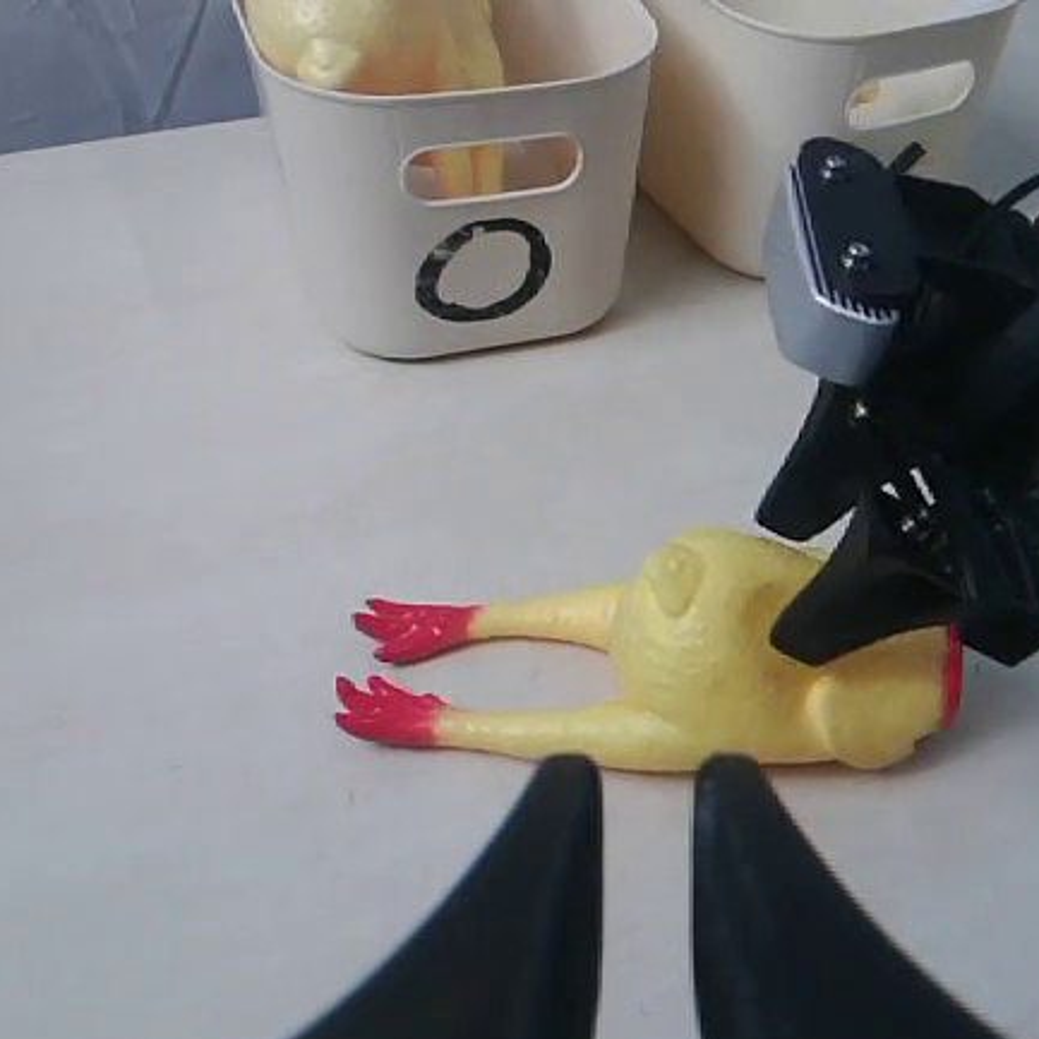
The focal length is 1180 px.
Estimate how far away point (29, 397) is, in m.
0.55
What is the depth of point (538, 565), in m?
0.50
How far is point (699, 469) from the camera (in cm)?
55.2
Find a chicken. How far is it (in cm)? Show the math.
Location: (704, 677)
Endpoints: (649, 557), (649, 771)
Span in the image = 771 − 557 = 214 px
Real span ≈ 7.6 cm
Depth = focal length × real span / span in the image = 1180 × 7.6 / 214 = 41.9 cm
